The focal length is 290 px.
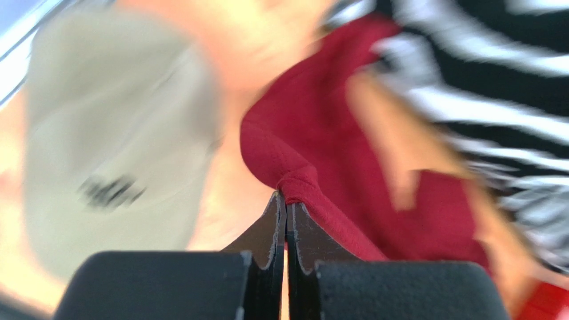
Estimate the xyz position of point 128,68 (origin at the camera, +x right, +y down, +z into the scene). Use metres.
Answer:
(-0.169, -0.099, 0.301)

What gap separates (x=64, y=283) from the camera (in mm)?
299

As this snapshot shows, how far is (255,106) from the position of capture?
0.35 meters

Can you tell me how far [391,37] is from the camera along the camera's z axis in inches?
13.82

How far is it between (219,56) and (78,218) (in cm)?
22.5

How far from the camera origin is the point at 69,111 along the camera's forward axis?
283 mm

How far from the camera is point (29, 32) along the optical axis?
0.893 ft

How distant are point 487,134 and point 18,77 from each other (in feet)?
1.70

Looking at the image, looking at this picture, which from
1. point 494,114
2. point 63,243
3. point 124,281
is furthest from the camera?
point 494,114

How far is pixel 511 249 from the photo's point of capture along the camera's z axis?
0.56 m

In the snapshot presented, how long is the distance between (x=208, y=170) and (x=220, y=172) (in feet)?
0.05

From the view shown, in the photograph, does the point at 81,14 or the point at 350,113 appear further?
the point at 350,113

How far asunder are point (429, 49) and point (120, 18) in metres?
0.34

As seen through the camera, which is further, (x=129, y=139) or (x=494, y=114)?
(x=494, y=114)

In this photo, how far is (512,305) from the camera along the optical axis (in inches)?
22.77

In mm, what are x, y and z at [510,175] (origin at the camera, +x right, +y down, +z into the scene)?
(307, 17, 394)

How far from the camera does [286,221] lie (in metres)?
0.10
